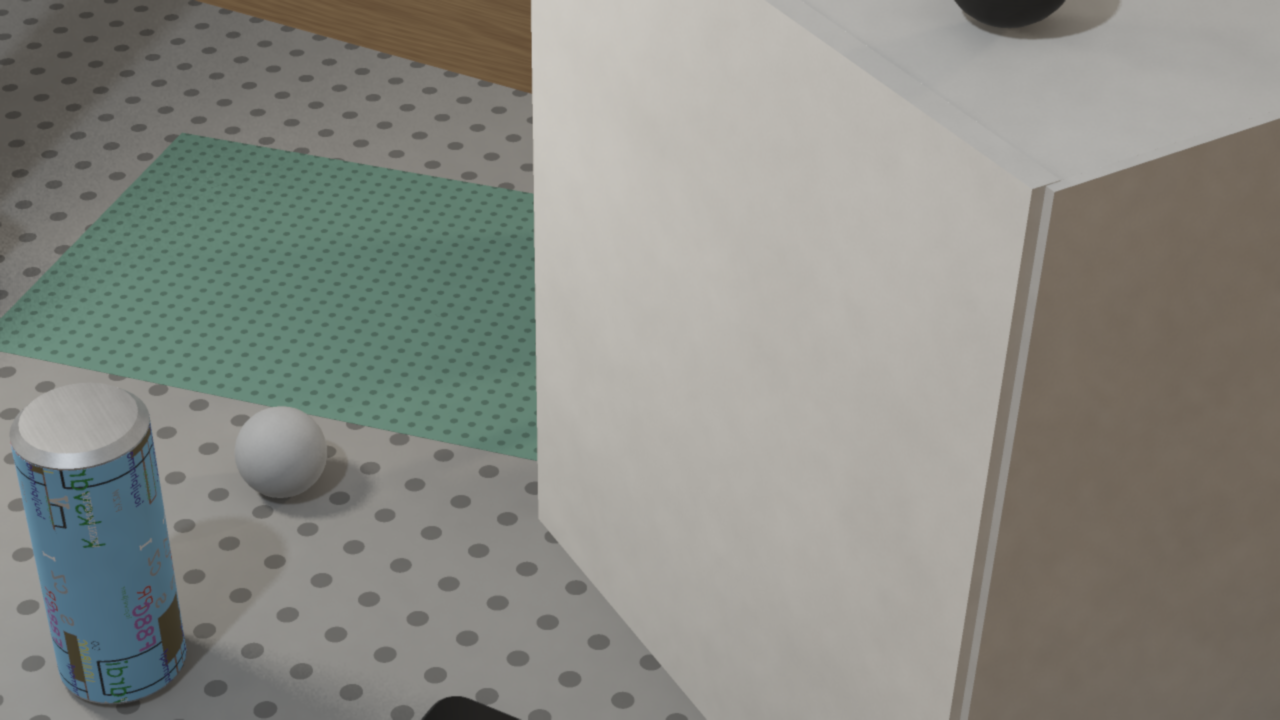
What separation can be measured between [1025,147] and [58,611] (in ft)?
1.478

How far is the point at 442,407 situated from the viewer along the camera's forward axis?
1.006 meters

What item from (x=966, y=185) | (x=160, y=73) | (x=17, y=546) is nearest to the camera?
(x=966, y=185)

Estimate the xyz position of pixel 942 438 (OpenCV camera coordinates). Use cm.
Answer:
(9.3, 2.4, 61.9)

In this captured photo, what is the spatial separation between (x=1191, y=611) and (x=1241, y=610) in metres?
0.030

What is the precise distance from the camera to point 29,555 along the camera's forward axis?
0.912m

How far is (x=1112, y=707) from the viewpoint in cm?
71.1

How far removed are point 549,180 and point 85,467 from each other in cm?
21.5

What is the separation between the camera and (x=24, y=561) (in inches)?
35.76

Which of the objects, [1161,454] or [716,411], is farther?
[716,411]

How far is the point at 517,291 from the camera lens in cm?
109.1

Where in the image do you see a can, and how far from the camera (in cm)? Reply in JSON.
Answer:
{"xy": [100, 540], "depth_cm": 78.1}

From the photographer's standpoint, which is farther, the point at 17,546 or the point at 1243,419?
the point at 17,546

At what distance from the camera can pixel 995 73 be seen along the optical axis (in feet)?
1.964

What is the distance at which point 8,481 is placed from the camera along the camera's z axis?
95.4 cm

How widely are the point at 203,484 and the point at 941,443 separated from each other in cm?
45.1

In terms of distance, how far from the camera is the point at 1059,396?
595 millimetres

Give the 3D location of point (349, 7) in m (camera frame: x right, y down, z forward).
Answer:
(-0.498, -0.605, 3.445)
